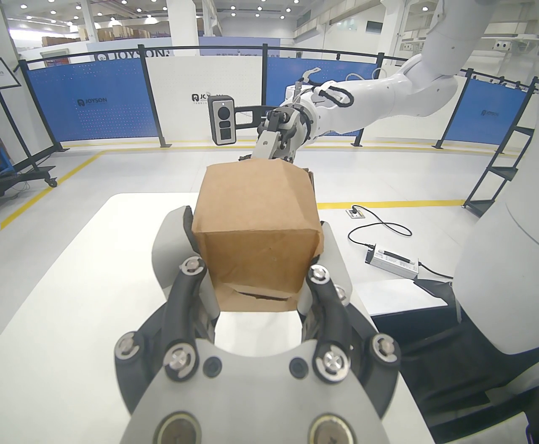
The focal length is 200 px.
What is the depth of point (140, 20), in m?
3.427
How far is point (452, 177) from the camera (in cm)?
218.7
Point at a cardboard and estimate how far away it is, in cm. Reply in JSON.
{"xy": [257, 228], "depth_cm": 9.7}
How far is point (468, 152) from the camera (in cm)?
286.8
